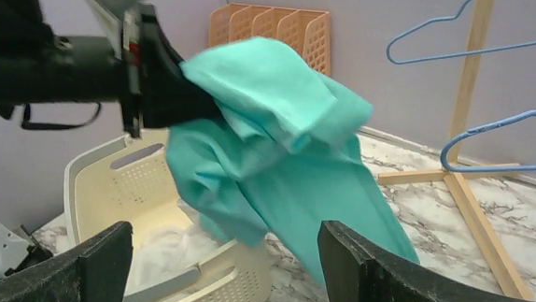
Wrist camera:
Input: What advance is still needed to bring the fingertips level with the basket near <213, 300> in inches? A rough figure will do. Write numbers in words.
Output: five inches
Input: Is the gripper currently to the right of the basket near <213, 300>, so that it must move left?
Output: yes
